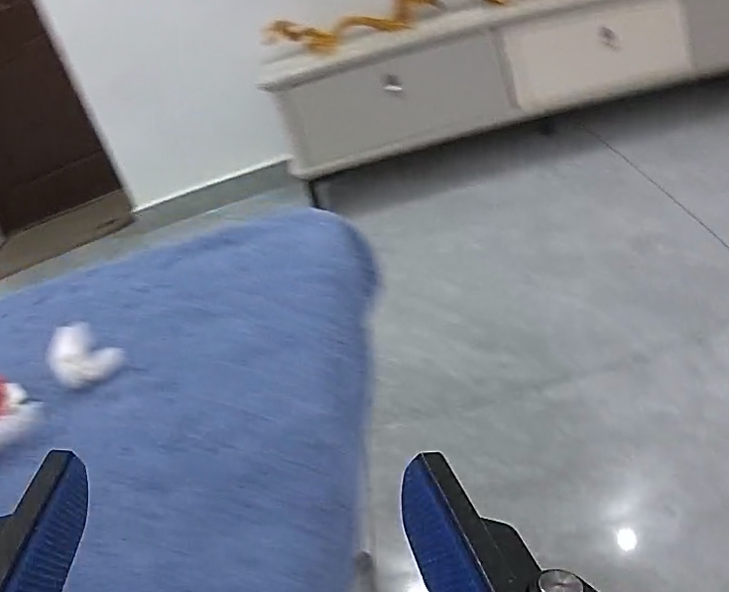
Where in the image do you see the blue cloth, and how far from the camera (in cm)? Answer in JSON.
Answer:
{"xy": [187, 423], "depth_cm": 35.4}

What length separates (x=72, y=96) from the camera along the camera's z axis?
226.7cm

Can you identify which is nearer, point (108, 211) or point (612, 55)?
point (612, 55)

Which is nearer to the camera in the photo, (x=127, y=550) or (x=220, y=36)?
(x=127, y=550)

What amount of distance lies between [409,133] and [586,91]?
522mm

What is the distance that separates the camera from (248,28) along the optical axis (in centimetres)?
164.8

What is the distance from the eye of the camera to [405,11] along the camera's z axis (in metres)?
1.566

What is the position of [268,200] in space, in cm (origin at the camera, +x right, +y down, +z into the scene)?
(-29.5, -29.7, 187.8)

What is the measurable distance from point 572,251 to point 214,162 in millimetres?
1177

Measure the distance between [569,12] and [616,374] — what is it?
1021 millimetres

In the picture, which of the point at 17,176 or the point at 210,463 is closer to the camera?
the point at 210,463

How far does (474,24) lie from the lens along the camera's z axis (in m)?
1.446

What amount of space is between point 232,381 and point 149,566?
0.138m

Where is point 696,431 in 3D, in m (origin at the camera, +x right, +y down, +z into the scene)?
(0.482, 0.185, 0.767)

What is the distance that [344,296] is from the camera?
457 millimetres

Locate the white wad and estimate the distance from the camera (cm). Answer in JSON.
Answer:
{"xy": [81, 358], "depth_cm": 41.5}

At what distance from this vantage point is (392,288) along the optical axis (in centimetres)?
128.3

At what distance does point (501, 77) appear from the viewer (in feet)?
4.995

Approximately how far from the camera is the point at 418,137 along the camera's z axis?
1595mm
